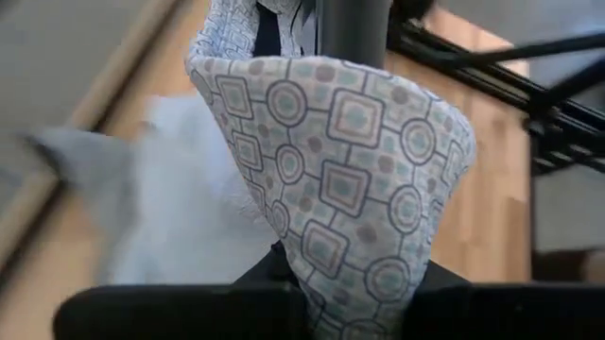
Does the surface at column 239, row 139 lie farther from the camera than the surface at column 60, row 34?
no

Find the depth of the surface at column 590, row 63. A rough figure will do.
From where the picture was taken, the surface at column 590, row 63 is about 57 centimetres away.

What distance is the surface at column 112, row 199 from the camera at? A rough figure will do.
Seen from the camera, the surface at column 112, row 199 lies at a depth of 38 centimetres.

Would you say the surface at column 566, row 142 lies more than 30 centimetres from where the camera is?
yes

I need to know which of the surface at column 137, row 144 and the surface at column 408, row 128 is farther from the camera.
Checking the surface at column 137, row 144 against the surface at column 408, row 128, the farther from the camera turns out to be the surface at column 137, row 144.

